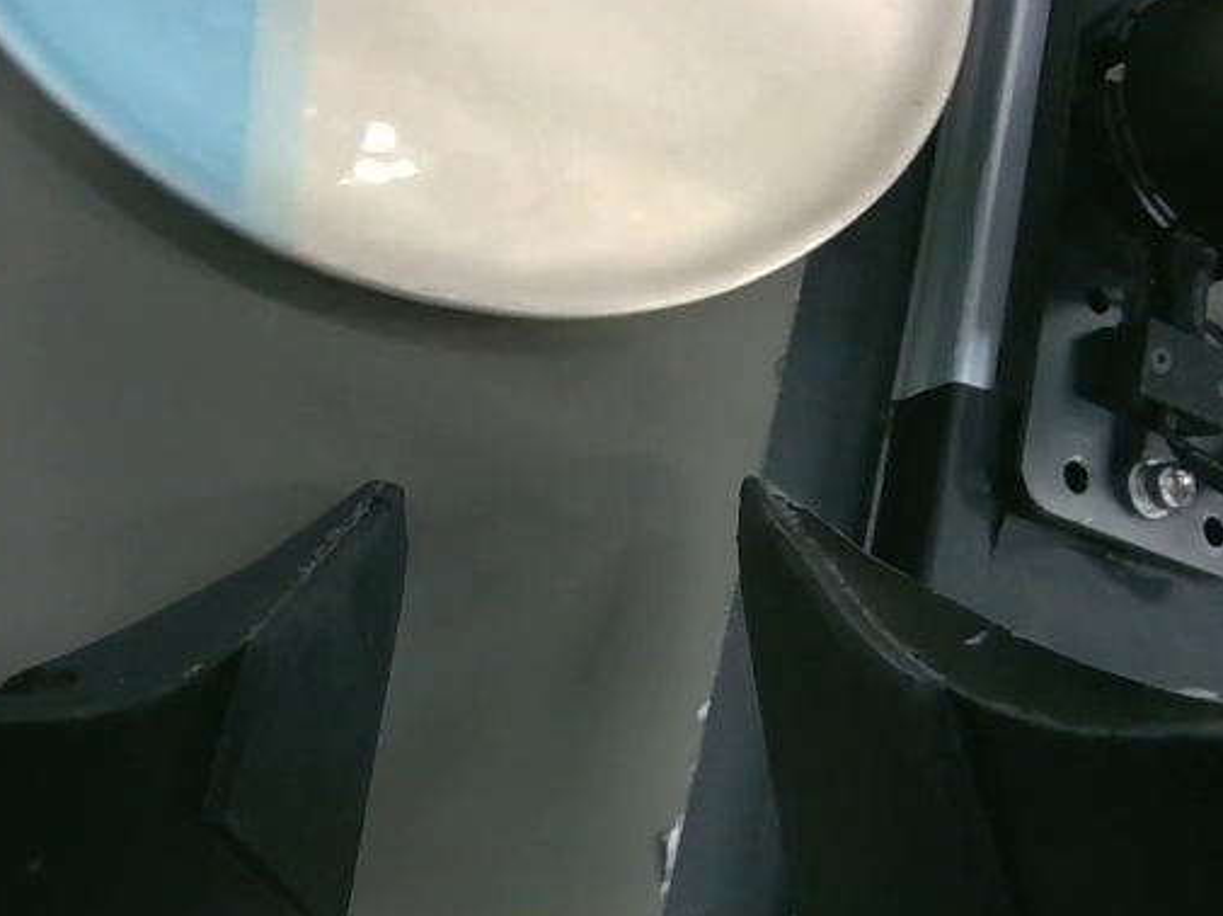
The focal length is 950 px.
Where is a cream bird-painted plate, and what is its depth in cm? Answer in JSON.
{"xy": [492, 54], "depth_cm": 16.6}
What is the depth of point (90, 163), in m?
0.15
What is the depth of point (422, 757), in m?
0.15
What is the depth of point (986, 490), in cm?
19.6
